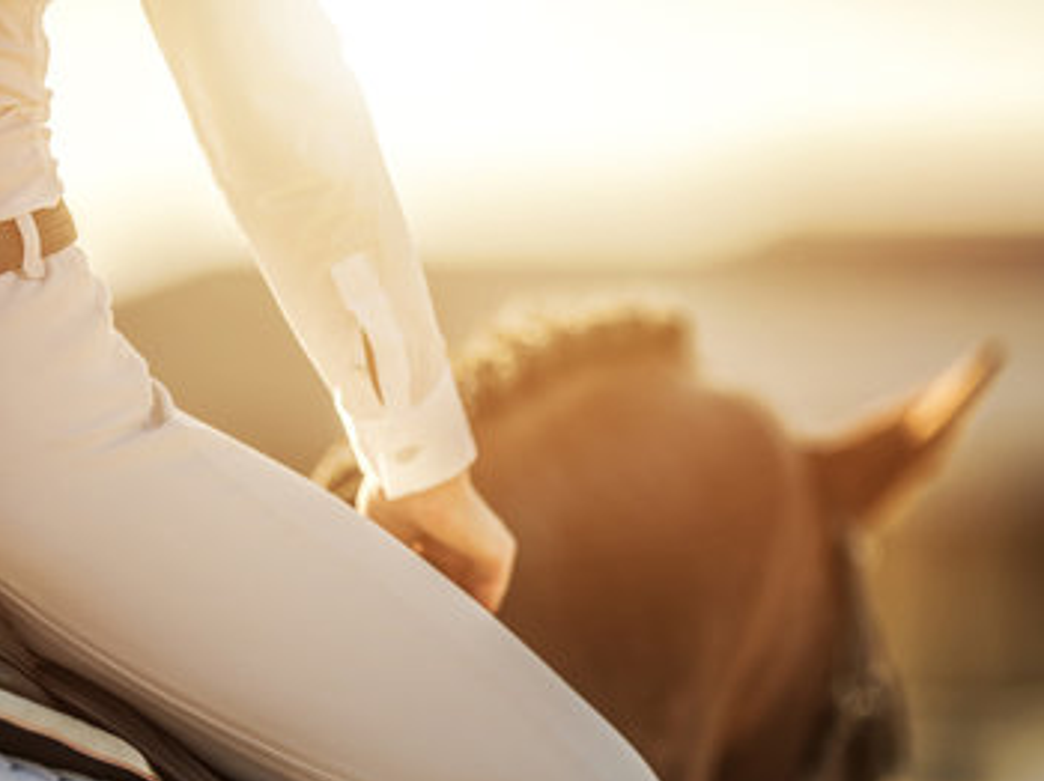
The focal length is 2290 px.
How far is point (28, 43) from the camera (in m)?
1.463
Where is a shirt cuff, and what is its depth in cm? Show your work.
Location: (416, 442)
Endpoints: (359, 460), (466, 424)
Size in pixels = √((466 - 359)² + (460 - 424)²) = 113 px
Real size ≈ 8.0 cm
Distance = focal length · real size / size in pixels = 2290 · 8.0 / 113 = 162.1 cm
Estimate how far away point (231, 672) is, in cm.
150.0
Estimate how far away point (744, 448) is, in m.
2.181
